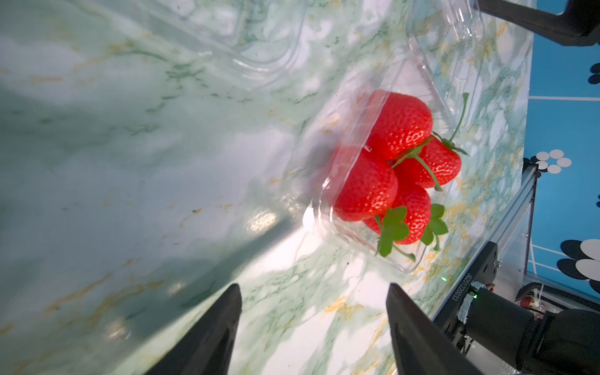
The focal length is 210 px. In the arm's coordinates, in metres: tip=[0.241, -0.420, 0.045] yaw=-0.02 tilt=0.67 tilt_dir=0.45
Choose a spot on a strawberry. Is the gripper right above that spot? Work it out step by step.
Strawberry: at (403, 125)
Going straight down, the gripper lands at: (279, 263)
Error right in the image ≈ 0.063 m
Error up in the image ≈ 0.071 m
Image right, in the arm's axes = (cos(yaw), sin(yaw)) = (cos(-0.02), sin(-0.02)) = (1.000, -0.020)
Image up, in the arm's axes = (-sin(yaw), cos(yaw)) = (0.020, 1.000)
Move = error right × image right + error up × image up = 0.063 × (1.000, -0.020) + 0.071 × (0.020, 1.000) = (0.064, 0.070) m
Goal = tip + move = (0.241, -0.420) + (0.064, 0.070) = (0.305, -0.350) m
Length of the move = √(0.064² + 0.070²) = 0.095 m
Lined up (within 0.02 m)? 0.095 ≥ 0.02, so no
